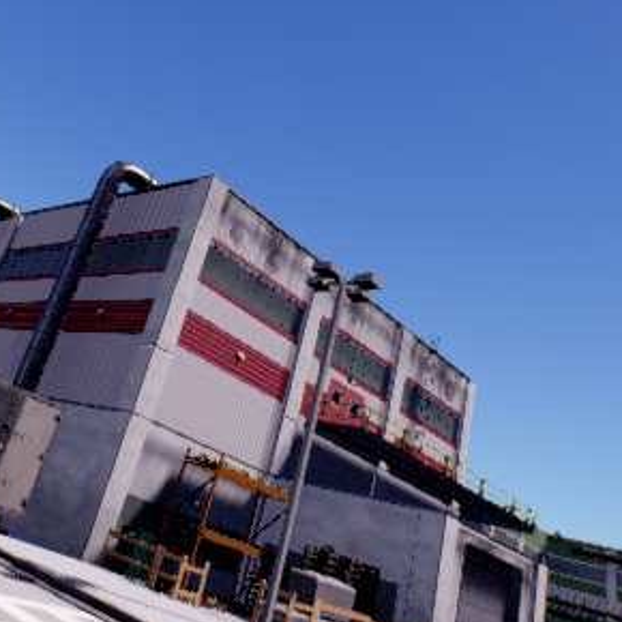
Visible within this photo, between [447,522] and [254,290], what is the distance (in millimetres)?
11532

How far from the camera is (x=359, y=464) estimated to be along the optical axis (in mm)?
36237

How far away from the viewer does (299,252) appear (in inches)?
1289

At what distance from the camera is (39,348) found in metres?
27.4

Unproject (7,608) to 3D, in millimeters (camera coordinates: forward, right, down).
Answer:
(12603, -5484, 5212)

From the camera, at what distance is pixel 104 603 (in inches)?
617

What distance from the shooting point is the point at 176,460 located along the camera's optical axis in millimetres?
26763

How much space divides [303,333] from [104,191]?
37.0 feet

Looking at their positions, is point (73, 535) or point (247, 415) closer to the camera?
point (73, 535)

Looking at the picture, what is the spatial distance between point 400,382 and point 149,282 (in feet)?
54.4

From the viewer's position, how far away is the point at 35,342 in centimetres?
2749

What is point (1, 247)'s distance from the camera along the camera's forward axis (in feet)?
123

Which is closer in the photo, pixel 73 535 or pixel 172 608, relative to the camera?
pixel 172 608

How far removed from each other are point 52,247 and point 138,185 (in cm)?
640

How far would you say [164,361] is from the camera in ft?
85.1

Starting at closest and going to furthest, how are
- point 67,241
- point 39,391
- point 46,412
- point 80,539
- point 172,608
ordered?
1. point 46,412
2. point 172,608
3. point 80,539
4. point 39,391
5. point 67,241

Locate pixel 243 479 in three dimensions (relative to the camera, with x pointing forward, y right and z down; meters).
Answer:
(26.75, -2.73, 6.07)

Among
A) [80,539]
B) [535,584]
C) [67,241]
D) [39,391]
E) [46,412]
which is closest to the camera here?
[46,412]

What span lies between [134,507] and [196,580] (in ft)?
14.0

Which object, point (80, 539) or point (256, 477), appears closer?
point (80, 539)

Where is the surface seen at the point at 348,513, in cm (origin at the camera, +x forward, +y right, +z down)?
(2804, 113, 741)

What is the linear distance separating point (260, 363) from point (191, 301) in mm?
4832

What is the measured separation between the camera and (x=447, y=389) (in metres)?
43.5
